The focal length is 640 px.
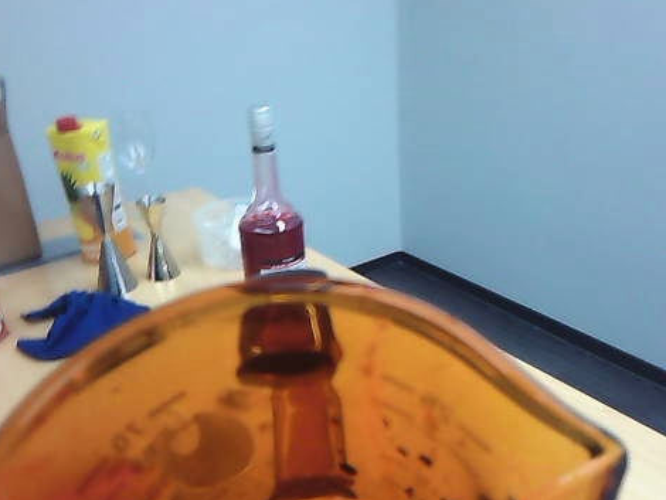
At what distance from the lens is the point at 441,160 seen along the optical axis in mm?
2579

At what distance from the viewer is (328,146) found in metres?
2.555

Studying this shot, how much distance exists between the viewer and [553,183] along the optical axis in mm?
2123

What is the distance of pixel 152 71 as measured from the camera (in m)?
2.106

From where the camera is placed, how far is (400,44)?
102.11 inches

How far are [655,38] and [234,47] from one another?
4.304ft

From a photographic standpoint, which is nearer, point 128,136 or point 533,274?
point 128,136

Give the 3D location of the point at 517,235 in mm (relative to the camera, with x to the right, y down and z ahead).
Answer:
(677, -52, 2322)

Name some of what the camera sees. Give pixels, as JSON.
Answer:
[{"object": "amber cup", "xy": [274, 468]}]

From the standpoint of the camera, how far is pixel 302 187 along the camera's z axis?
255.1 centimetres

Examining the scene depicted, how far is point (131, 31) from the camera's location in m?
2.034

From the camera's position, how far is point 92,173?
1.083 meters

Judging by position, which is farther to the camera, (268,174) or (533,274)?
(533,274)

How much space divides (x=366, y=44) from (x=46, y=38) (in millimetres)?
1129

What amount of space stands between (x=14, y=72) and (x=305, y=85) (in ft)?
3.112

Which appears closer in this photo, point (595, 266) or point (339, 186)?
point (595, 266)

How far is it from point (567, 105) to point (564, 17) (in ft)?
0.846

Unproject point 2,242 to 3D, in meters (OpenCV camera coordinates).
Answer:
(-0.581, -0.012, 1.187)
